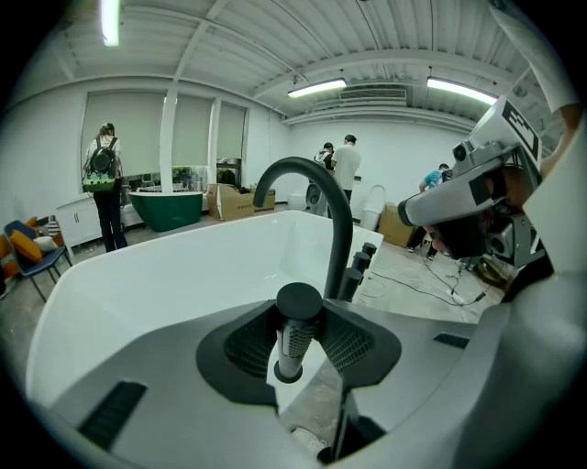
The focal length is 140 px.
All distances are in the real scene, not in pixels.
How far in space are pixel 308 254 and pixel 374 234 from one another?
0.480 m

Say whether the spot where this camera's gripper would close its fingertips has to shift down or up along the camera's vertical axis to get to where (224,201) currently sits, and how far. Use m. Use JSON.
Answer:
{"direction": "up", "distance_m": 0.622}

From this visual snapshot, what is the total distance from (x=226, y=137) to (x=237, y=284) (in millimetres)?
3156

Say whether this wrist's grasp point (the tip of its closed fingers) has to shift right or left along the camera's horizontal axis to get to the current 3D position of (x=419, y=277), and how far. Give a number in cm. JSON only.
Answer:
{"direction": "right", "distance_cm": 144.4}

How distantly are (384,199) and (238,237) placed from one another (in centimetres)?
279.8

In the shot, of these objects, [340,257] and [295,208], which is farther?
[295,208]

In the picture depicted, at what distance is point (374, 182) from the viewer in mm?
2722

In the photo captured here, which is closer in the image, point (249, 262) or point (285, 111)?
point (249, 262)

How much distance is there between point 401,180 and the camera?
2.375 m

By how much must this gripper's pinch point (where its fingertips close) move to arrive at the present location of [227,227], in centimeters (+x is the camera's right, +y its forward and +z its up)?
(-37.7, 59.4, 8.9)

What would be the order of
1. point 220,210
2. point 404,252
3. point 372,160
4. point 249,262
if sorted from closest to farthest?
1. point 249,262
2. point 404,252
3. point 220,210
4. point 372,160

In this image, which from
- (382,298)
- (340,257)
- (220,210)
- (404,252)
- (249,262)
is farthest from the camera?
(220,210)

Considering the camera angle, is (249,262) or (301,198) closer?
(249,262)

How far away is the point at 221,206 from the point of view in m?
2.180

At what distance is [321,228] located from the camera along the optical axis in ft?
3.248

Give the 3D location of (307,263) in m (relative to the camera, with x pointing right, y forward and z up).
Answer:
(0.093, 1.024, -0.219)

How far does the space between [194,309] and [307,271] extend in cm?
76.5

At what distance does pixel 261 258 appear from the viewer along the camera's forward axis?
89.3 cm

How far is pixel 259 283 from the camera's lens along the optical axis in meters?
0.878

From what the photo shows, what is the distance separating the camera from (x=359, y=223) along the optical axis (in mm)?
3057

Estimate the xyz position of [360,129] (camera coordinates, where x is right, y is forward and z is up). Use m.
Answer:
(1.479, 2.518, 2.369)

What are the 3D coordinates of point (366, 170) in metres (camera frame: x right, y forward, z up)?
(1.595, 2.756, 1.428)

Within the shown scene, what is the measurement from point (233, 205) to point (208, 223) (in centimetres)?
54.2

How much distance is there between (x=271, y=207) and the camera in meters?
3.266

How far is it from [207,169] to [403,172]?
4074mm

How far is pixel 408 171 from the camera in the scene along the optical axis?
223.3 centimetres

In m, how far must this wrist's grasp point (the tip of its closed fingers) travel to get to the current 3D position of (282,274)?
0.952
